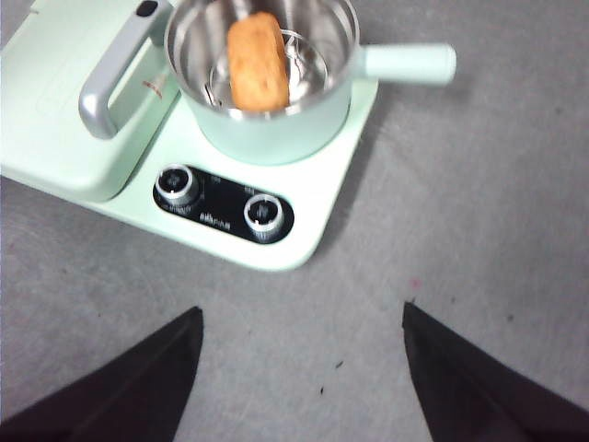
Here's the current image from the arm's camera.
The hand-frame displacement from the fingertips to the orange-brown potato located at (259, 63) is 1.3 inches left, 2.7 inches up and 9.7 inches forward.
